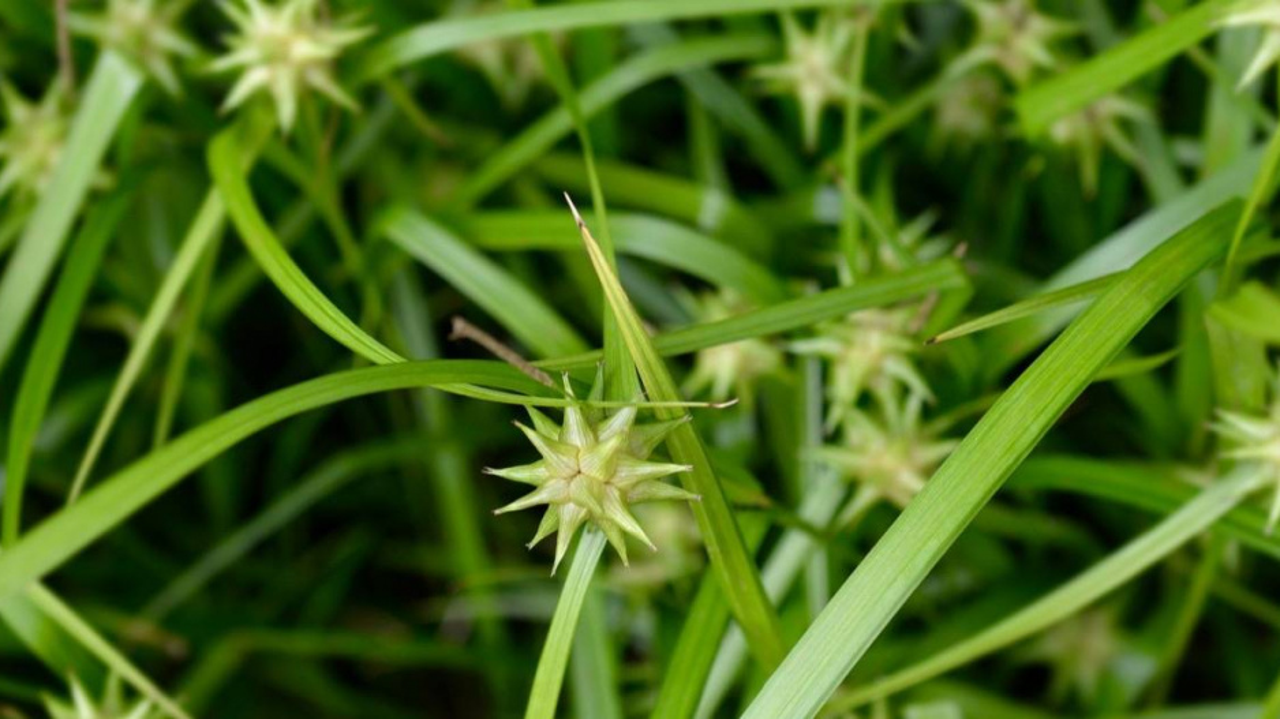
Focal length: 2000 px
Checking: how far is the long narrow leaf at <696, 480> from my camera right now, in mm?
282
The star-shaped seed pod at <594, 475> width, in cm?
3
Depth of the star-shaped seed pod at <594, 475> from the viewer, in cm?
27
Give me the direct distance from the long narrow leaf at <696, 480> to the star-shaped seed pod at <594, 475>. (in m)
0.02
